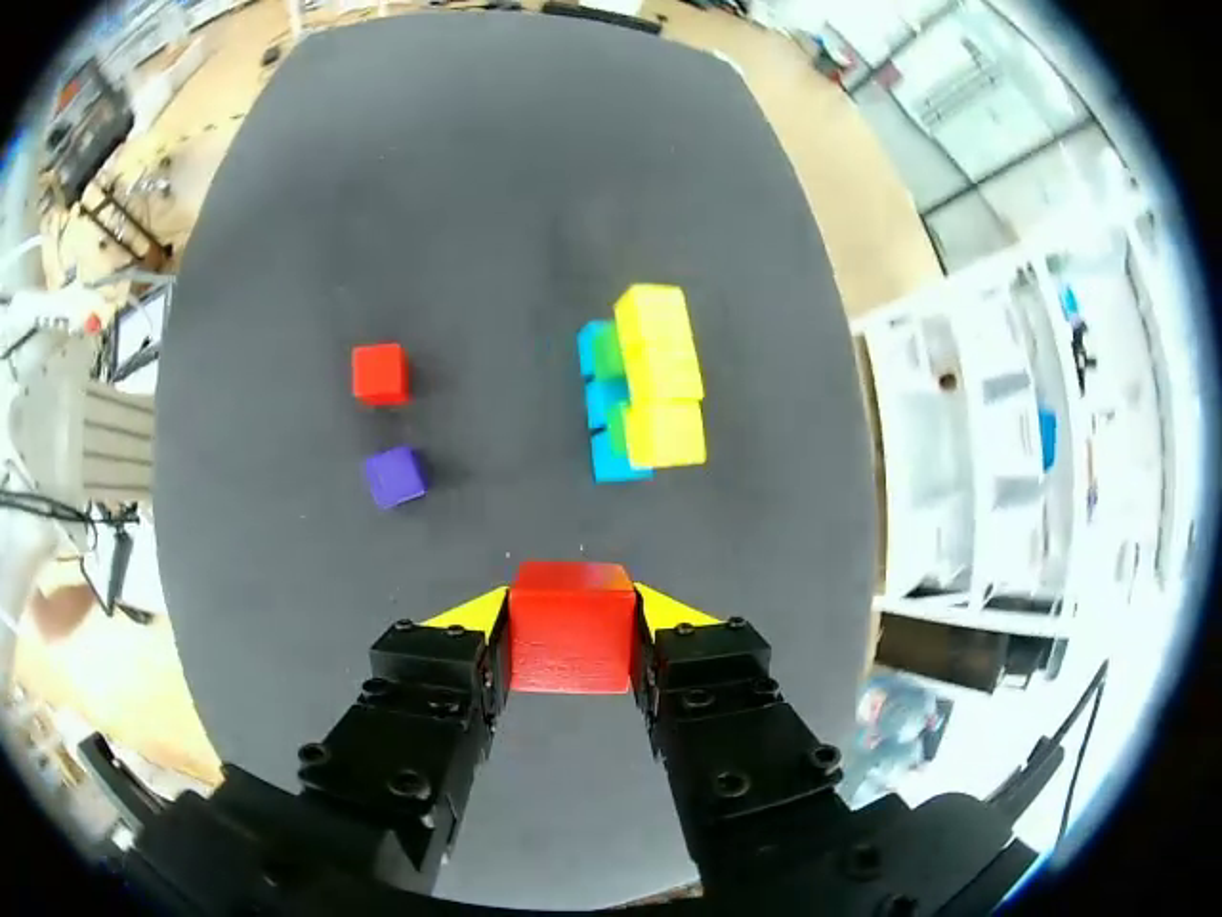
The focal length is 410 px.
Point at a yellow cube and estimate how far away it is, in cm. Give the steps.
Pixel: (663, 430)
Edges: (627, 436), (704, 432)
Size in pixels = √((704 - 627)² + (436 - 432)²) = 77 px
Actual size ≈ 4.0 cm
Distance = focal length · actual size / size in pixels = 410 · 4.0 / 77 = 21.3 cm
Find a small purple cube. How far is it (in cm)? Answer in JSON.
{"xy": [392, 472], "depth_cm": 20.9}
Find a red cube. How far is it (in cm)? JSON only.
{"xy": [379, 363], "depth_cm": 21.3}
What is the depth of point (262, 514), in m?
0.21
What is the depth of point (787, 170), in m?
0.38
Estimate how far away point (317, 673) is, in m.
0.20
